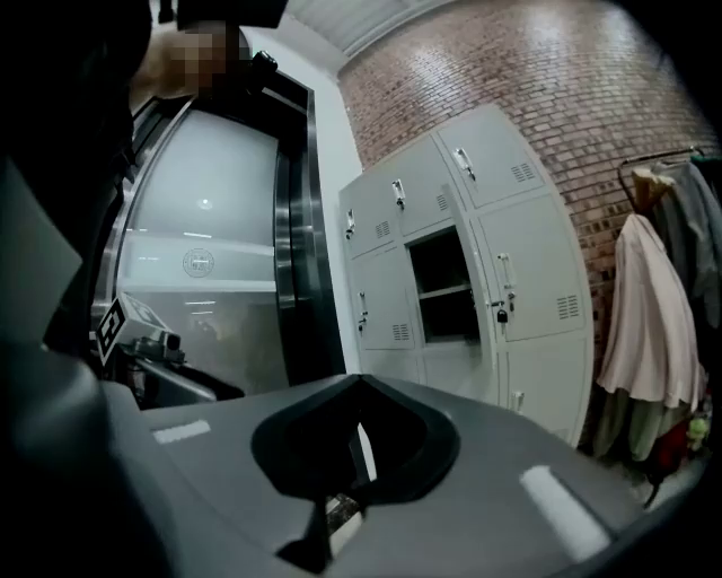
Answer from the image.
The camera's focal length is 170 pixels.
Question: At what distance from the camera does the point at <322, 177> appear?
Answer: 949 millimetres

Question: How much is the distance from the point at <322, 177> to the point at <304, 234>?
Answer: 449 millimetres

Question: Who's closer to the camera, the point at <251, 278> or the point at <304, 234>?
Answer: the point at <251, 278>

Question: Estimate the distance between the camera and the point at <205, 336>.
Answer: 512 millimetres

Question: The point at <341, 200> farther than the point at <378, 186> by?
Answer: 164 millimetres

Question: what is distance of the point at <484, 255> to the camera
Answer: 475 millimetres

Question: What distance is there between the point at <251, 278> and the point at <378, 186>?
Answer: 734 millimetres

